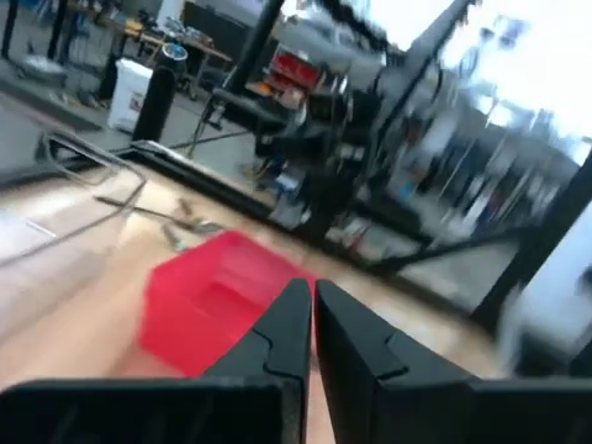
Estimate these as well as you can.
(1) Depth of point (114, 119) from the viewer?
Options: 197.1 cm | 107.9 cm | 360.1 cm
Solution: 360.1 cm
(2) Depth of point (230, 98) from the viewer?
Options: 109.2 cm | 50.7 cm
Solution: 109.2 cm
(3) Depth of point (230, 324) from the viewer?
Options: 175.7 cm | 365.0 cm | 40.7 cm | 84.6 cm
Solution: 40.7 cm
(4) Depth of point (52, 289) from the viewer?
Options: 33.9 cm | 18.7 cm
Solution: 33.9 cm
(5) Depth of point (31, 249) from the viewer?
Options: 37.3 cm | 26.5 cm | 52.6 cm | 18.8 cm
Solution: 37.3 cm
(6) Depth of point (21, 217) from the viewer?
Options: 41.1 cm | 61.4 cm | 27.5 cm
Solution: 41.1 cm
